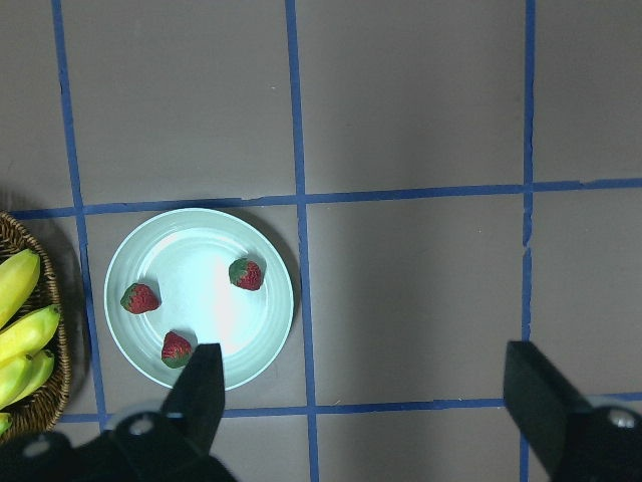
fingertip-to-plate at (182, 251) lateral offset:
left by 17.7 cm
the strawberry at (246, 275) offset left or right of the gripper:
left by 10.3 cm
the plate distance from lens:
50.2 cm
the strawberry at (246, 275) distance along gripper axis:
31.0 cm
